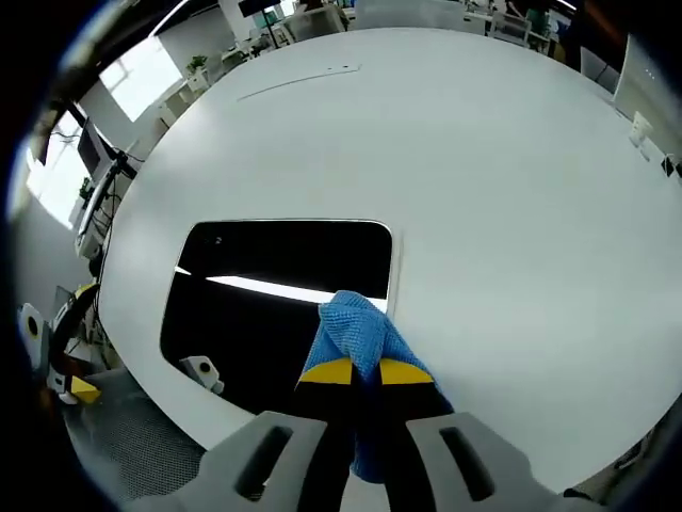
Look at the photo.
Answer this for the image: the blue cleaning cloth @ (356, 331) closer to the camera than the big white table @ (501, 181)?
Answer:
yes
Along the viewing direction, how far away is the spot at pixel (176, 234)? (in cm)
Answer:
22.2
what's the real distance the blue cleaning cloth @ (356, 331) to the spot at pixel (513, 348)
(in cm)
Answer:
11.3
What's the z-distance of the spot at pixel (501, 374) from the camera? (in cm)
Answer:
10.9
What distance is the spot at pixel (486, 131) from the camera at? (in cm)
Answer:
19.3
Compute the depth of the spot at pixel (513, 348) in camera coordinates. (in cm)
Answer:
11.4
